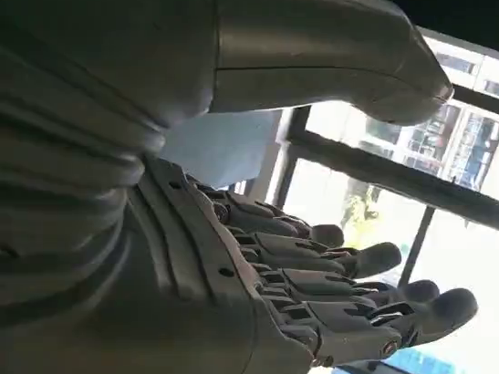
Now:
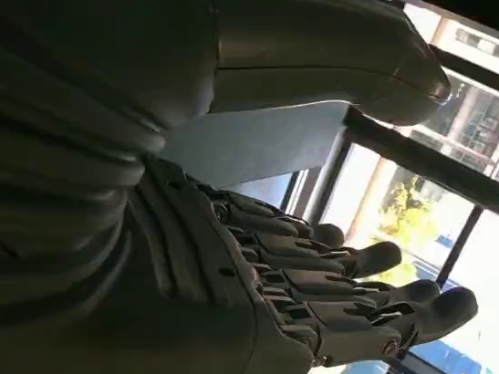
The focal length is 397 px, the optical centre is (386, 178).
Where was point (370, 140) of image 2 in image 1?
[317, 154]
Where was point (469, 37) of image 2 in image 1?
hidden
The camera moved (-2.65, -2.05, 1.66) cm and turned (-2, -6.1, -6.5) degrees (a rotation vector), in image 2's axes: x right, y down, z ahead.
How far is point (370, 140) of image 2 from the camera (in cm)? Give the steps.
Match in image 1: (317, 154)
Lens distortion: small
With the camera's turn undone = (317, 154) rotated by (2, 6.1, 6.5) degrees = (364, 135)
Disparity in x = 364 − 370 = -6 px, too small to triangulate
Depth ≈ 220.3 cm
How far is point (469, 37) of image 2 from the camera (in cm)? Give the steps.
Match in image 1: hidden, so can't triangulate
Depth ≈ 200.3 cm
